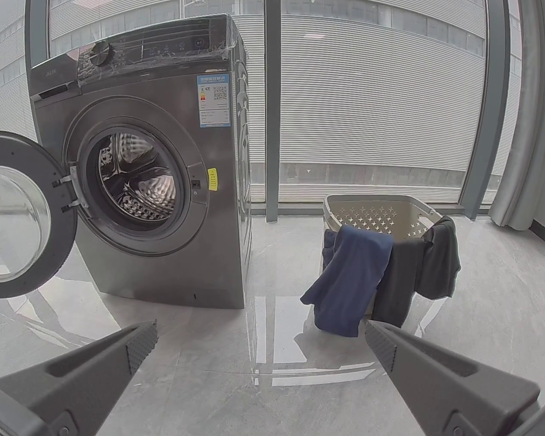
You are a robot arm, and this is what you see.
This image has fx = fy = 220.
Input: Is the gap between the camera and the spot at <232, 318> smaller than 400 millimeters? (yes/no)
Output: No
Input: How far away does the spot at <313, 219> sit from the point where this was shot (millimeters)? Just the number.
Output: 1341
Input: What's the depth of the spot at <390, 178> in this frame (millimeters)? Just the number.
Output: 1373
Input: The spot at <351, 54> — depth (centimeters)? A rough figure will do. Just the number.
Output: 101
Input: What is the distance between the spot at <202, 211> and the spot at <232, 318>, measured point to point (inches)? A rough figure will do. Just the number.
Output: 16
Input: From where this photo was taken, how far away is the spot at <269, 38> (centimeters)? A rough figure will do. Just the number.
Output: 84
